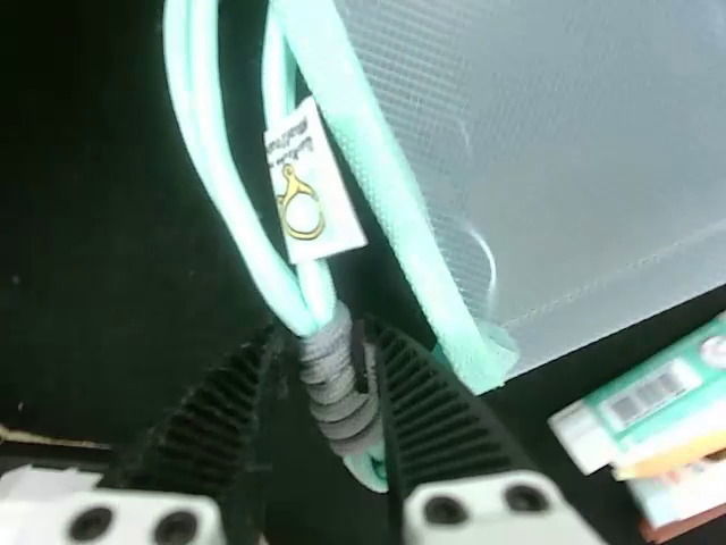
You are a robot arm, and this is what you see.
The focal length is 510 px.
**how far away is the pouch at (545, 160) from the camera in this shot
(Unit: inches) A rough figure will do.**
Roughly 6 inches

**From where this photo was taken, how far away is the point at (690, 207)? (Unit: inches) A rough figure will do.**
Roughly 6 inches

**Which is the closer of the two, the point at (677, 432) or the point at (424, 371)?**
The point at (424, 371)

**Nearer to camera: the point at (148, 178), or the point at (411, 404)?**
The point at (411, 404)

